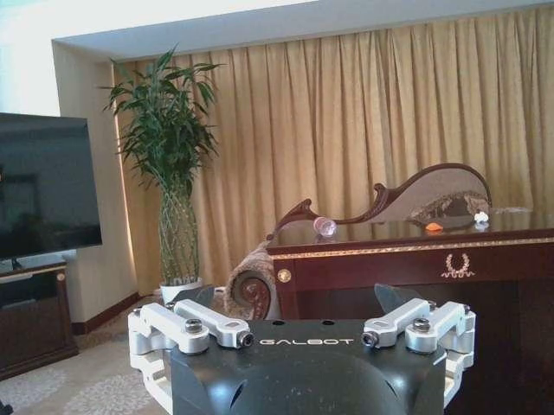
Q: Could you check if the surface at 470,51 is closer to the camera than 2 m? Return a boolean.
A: False
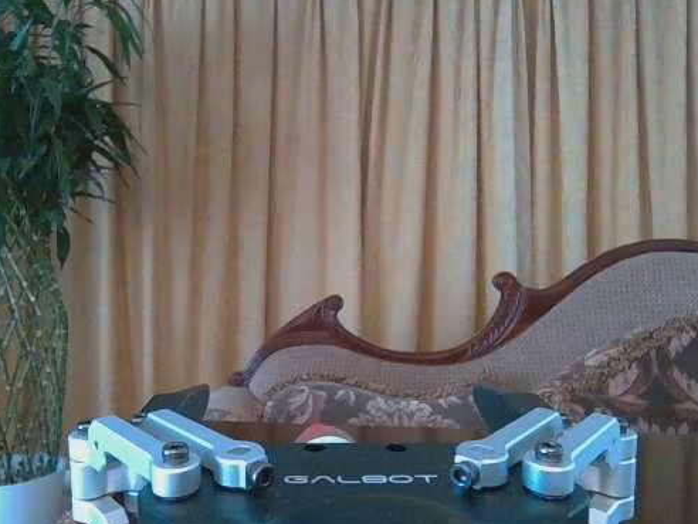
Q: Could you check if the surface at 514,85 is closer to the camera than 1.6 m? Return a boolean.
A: False
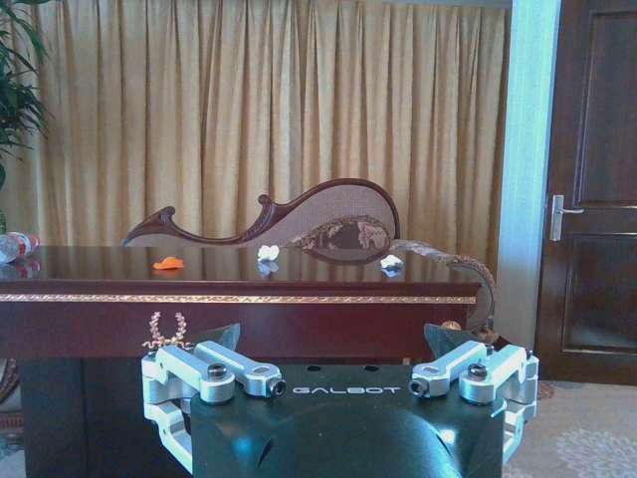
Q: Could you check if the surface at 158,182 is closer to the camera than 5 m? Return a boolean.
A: True
